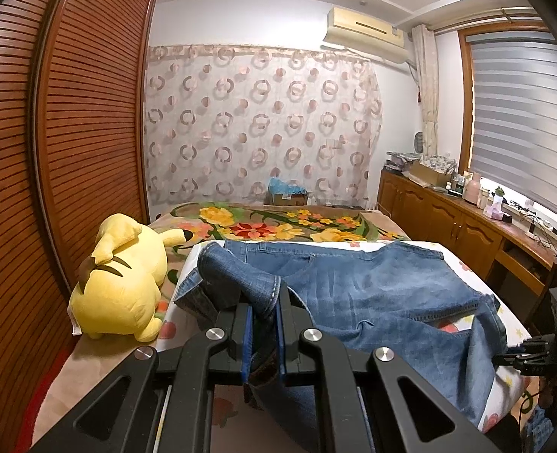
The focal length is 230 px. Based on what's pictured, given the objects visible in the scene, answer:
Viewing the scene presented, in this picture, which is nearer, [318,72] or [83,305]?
[83,305]

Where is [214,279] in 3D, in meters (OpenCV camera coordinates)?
(-0.033, 0.027, 0.116)

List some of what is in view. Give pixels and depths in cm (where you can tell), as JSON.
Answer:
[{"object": "slatted wooden wardrobe", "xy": [80, 130], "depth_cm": 48.6}, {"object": "low wooden cabinet", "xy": [460, 221], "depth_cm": 122.1}, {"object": "white flowered sheet", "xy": [468, 274]}, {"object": "yellow plush toy", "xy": [119, 280], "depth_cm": 39.8}, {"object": "flowered blanket", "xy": [271, 224], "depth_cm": 124.2}]

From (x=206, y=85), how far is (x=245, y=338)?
203.8cm

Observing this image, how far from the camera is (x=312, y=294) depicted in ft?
1.058

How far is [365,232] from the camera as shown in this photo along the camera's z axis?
1.258m

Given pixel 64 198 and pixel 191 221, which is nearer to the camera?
pixel 64 198

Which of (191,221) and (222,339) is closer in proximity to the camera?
(222,339)

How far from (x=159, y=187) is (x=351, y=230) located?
165.0 cm

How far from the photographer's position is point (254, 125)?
183.1 centimetres

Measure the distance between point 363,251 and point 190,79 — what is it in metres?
1.905

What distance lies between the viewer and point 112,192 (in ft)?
2.471

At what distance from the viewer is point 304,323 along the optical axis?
0.084m

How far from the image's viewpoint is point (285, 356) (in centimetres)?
6.7

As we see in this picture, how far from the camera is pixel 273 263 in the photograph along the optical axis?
15.40 inches

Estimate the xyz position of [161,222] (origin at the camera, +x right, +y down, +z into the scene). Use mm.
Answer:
(-587, -22, 1075)

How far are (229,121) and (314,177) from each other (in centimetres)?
89.6

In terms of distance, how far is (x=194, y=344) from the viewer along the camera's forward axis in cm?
6.8
